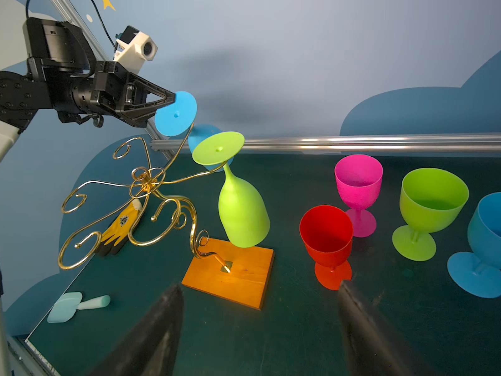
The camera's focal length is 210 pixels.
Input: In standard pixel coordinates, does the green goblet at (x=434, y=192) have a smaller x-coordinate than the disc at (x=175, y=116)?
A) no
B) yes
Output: A)
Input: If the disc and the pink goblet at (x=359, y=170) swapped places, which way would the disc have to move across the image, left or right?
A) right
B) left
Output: A)
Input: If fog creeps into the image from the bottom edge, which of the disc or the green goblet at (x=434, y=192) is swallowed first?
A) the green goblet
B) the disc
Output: A)
